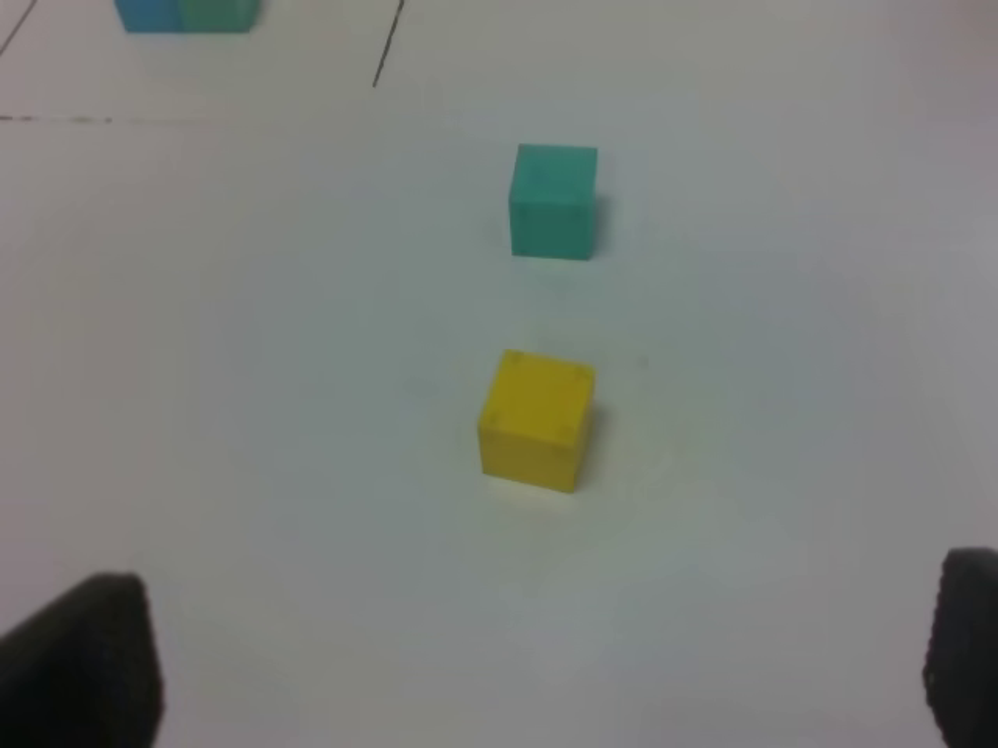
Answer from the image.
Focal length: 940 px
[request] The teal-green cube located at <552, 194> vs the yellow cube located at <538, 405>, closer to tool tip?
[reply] the yellow cube
